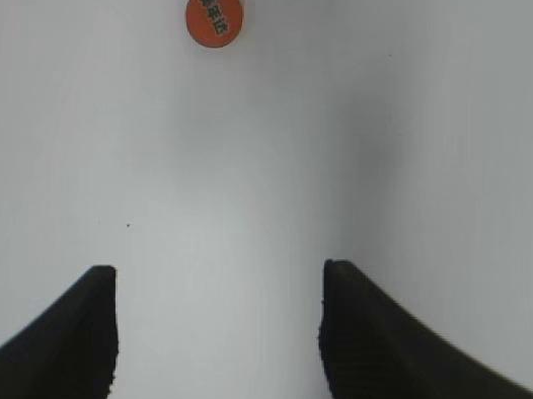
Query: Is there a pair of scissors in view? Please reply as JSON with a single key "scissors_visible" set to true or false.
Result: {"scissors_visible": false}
Query: Distance between end-effector fingertips and the cap located at (x=214, y=16)? Report lengths in centimetres. Roughly is fine.
Result: ~17 cm
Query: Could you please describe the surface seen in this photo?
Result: It is a plain, smooth surface in white or light grey, with soft shadows across it.
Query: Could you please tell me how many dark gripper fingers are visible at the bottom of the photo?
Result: There are two dark gripper fingers visible.
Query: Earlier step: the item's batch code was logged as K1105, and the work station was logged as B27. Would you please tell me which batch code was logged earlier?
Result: K1105
